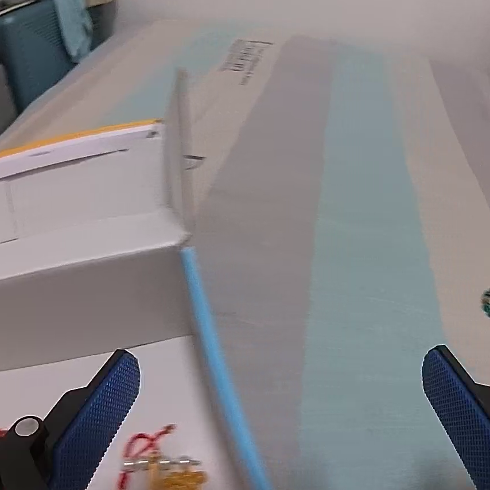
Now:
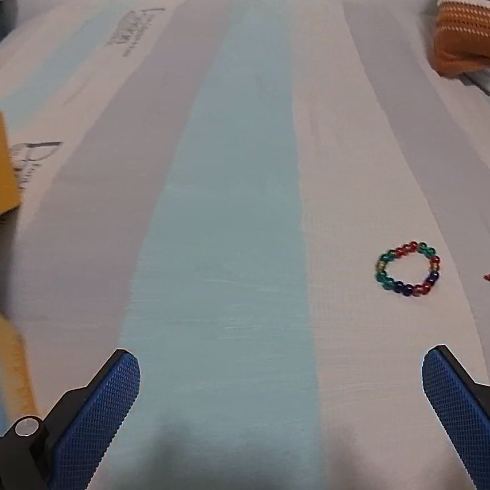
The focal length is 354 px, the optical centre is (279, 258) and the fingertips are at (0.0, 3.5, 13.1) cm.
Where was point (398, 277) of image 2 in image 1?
out of view
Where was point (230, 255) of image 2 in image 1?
[381, 279]
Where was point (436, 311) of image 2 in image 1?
out of view
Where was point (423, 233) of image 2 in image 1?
out of view
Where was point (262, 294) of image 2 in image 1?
[408, 312]
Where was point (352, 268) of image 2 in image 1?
[466, 299]
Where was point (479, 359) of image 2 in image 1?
out of view
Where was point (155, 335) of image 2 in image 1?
[332, 336]
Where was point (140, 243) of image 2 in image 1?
[308, 261]
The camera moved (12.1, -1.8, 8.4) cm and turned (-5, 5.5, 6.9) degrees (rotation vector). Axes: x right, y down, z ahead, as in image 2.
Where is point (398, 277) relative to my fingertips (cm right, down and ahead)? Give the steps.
In image 1: out of view, so can't triangulate
Depth ~ 30.2 cm
Right of the camera ~ 10.6 cm
Down from the camera ~ 1.7 cm
From the fingertips = (right, down, depth) - fingertips = (10.6, 1.7, 30.2) - (0.0, 3.5, 13.1) = (10.6, -1.8, 17.1) cm
Is that point where the fingertips would close? no
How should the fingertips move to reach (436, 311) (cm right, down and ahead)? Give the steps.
In image 1: out of view, so can't triangulate
Depth ~ 28.2 cm
Right of the camera ~ 13.6 cm
Down from the camera ~ 4.6 cm
From the fingertips = (right, down, depth) - fingertips = (13.6, 4.6, 28.2) - (0.0, 3.5, 13.1) = (13.6, 1.1, 15.1) cm
Is that point where the fingertips would close? no
